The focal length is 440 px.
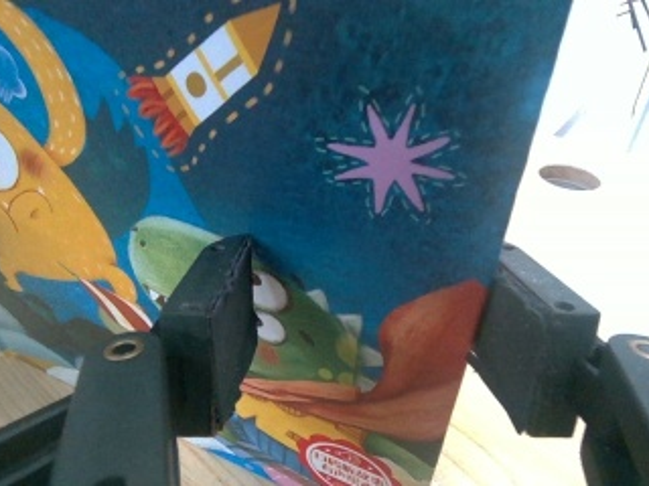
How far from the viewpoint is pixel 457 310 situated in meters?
0.086

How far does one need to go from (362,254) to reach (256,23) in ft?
0.150

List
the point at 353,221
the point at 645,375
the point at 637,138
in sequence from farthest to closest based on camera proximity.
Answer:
the point at 637,138 → the point at 353,221 → the point at 645,375

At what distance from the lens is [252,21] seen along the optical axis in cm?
7.4

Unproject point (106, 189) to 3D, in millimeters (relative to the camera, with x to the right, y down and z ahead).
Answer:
(-58, -14, 117)

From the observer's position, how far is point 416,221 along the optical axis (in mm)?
81

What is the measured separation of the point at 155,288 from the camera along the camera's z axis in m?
0.138

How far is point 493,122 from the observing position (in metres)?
0.068

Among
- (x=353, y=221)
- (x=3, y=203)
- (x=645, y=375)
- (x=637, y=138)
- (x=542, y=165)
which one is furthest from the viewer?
(x=637, y=138)

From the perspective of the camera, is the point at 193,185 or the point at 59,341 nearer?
the point at 193,185

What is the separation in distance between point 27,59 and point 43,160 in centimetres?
3.5

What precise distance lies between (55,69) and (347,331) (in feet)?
0.285

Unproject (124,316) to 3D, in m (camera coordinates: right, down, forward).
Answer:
(-0.074, 0.027, 0.162)

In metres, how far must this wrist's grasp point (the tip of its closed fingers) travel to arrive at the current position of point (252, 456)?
0.103

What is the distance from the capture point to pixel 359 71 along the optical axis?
0.072m

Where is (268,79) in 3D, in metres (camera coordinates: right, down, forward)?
(-0.010, -0.029, 0.078)

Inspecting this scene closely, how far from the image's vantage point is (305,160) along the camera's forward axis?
0.083m

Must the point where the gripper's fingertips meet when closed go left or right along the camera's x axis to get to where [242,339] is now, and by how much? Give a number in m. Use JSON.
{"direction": "left", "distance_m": 0.024}

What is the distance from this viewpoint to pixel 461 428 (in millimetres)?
193

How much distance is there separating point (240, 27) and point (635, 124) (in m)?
1.902

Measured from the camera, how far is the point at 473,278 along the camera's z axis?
8.2 cm

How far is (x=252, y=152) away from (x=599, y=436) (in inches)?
3.01

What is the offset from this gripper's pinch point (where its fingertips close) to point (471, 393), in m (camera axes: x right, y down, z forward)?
(0.062, 0.065, 0.095)

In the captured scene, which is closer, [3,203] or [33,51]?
[33,51]

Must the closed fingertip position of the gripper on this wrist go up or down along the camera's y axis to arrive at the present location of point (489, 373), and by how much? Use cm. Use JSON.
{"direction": "down", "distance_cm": 1.9}

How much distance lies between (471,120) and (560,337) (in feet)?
0.123

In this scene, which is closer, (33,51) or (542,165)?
(33,51)
